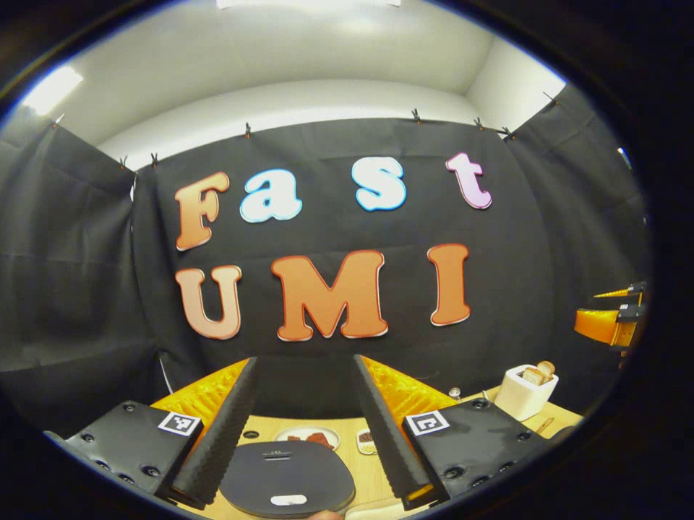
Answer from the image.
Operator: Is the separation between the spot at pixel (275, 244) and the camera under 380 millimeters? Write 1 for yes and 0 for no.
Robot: 0
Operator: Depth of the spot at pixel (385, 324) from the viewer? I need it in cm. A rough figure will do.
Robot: 69 centimeters
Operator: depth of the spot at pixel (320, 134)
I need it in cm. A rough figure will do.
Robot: 86 centimeters
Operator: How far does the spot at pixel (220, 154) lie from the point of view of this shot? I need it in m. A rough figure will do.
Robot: 0.87 meters
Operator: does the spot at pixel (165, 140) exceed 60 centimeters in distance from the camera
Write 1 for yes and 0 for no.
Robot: 1
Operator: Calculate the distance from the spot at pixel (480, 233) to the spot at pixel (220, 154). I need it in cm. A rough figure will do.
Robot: 116 centimeters
